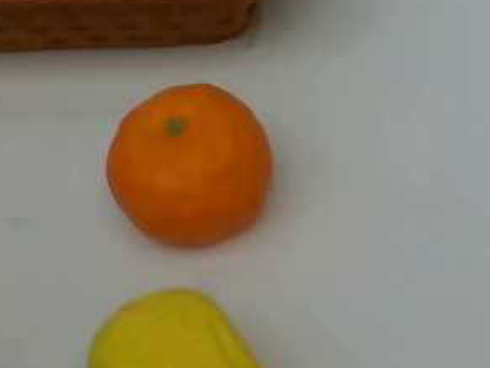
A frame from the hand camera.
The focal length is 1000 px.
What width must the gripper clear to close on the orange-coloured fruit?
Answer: 7.0 cm.
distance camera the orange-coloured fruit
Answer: 41.5 cm.
